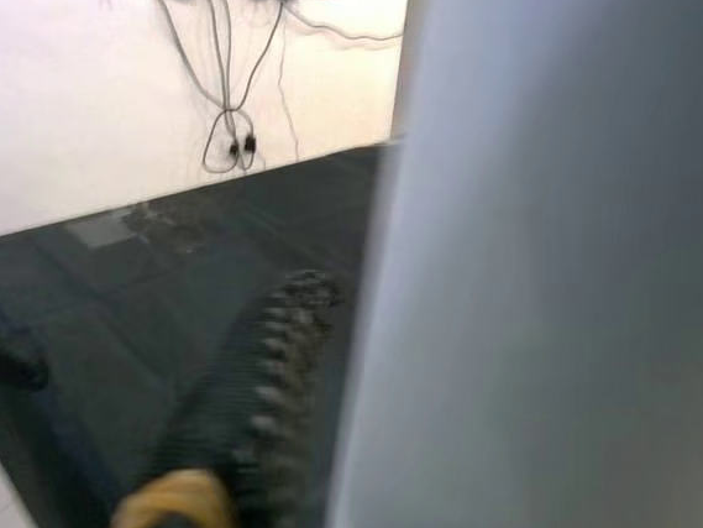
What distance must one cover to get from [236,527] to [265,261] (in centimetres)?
39.6

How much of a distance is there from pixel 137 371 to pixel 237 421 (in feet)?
0.93

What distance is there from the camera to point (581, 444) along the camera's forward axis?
0.05m

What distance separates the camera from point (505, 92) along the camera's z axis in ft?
0.14

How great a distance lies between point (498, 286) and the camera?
0.158 ft

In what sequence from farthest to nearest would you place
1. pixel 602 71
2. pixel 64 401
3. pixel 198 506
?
pixel 64 401
pixel 198 506
pixel 602 71

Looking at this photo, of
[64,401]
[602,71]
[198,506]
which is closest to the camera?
[602,71]

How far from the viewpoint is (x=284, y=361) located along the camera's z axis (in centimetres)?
8.0

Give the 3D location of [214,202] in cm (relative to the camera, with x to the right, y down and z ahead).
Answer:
(-14.8, -6.7, 54.4)

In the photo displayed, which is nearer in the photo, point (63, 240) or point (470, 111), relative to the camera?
point (470, 111)

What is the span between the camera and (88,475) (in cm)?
26.3

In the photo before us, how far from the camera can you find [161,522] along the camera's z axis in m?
0.06

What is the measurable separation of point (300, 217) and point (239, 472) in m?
0.48

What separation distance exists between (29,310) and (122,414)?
0.433 feet

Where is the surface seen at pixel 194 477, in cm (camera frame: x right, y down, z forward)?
(-2.1, 2.9, 6.7)

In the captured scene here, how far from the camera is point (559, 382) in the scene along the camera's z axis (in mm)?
50

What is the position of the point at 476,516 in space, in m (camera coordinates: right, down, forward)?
(0.015, 0.030, 0.058)

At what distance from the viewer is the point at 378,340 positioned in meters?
0.06

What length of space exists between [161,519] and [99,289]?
375 millimetres

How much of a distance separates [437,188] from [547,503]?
0.04 m

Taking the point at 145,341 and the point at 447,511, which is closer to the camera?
the point at 447,511

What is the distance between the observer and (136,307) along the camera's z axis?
0.38 meters

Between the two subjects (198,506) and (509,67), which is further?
(198,506)
